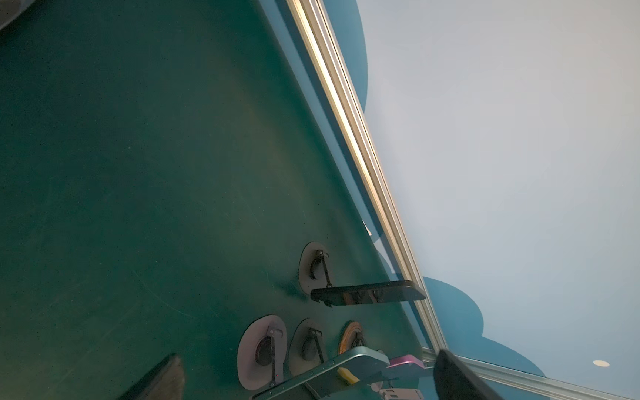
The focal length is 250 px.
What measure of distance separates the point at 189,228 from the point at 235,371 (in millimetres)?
165

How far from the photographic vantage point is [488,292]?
551 mm

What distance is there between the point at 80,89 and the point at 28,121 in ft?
0.136

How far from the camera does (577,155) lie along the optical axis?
0.336 metres

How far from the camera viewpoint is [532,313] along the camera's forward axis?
0.534 meters

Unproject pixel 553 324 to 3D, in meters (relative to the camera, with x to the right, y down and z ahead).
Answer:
(0.492, 0.246, 0.530)

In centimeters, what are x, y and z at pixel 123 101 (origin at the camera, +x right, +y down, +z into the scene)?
(-17.3, -8.0, 21.7)

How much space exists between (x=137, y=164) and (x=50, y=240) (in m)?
0.081

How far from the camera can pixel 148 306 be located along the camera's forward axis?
213mm

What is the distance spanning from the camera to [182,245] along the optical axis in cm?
24.2

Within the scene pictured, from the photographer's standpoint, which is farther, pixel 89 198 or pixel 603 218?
pixel 603 218

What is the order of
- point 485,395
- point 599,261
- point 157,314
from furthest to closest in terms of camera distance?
point 599,261 → point 157,314 → point 485,395

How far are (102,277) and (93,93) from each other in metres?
0.140

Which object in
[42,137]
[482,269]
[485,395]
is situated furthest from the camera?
[482,269]

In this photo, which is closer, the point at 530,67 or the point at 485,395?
the point at 485,395

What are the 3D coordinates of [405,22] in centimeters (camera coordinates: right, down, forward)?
(10.3, -19.8, 32.4)

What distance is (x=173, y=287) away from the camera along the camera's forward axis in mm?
231

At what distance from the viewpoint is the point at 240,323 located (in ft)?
0.937

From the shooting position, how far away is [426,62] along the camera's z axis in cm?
34.0

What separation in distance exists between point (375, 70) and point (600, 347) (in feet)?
2.266

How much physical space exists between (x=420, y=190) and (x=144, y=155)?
417 mm

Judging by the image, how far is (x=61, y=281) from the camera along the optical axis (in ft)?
0.560

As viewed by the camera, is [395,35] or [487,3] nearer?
[487,3]
